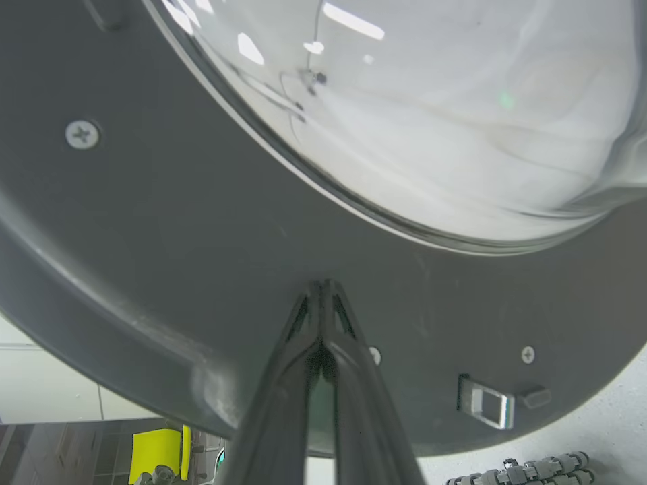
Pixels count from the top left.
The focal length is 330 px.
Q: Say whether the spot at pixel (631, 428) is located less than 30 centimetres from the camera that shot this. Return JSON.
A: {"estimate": false}
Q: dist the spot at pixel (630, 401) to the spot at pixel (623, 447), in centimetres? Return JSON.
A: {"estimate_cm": 6.1}
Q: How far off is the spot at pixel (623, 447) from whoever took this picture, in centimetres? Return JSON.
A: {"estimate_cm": 42.2}
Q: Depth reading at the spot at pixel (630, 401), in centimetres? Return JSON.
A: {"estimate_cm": 42.9}
